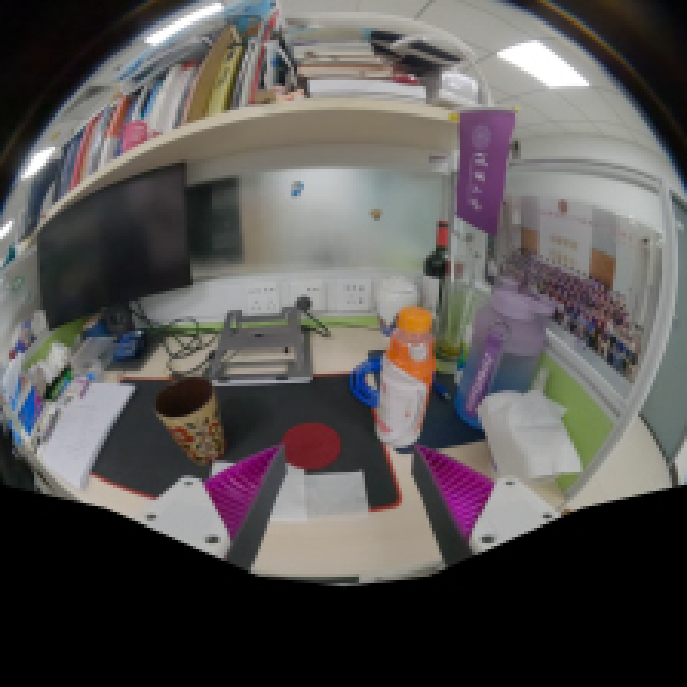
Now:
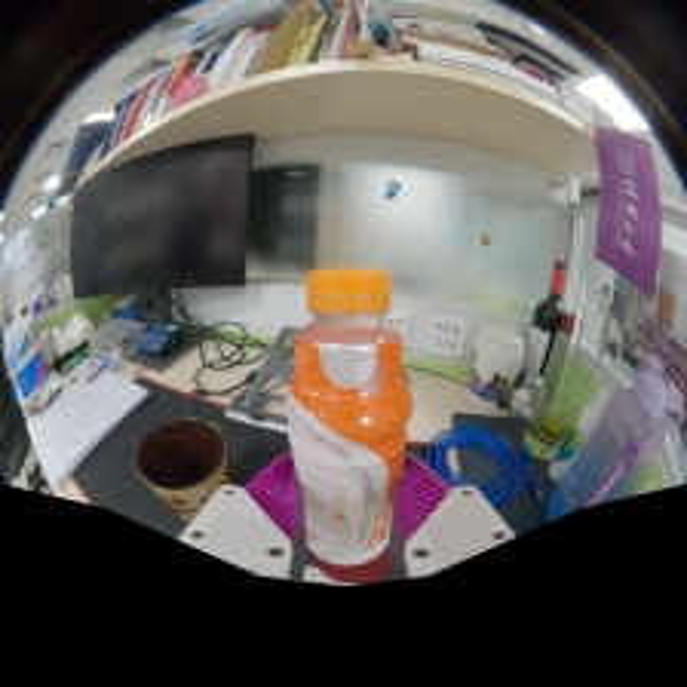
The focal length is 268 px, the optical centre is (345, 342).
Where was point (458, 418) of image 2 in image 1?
[372, 353]
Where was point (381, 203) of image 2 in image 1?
[290, 201]
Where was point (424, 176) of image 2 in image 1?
[322, 173]
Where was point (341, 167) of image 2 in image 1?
[257, 175]
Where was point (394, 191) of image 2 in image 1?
[298, 190]
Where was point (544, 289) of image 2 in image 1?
[432, 245]
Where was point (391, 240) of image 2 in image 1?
[300, 229]
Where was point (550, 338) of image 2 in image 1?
[439, 282]
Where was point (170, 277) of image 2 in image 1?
[131, 291]
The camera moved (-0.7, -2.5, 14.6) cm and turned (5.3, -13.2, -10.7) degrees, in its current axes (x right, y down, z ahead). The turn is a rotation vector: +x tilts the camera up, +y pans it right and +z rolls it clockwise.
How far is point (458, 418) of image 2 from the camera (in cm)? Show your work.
Match in image 1: (372, 353)
Lens distortion: too large to triangulate
Depth ≈ 40.6 cm
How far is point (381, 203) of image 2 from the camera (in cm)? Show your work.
Match in image 1: (290, 201)
Lens distortion: too large to triangulate
Depth ≈ 45.1 cm
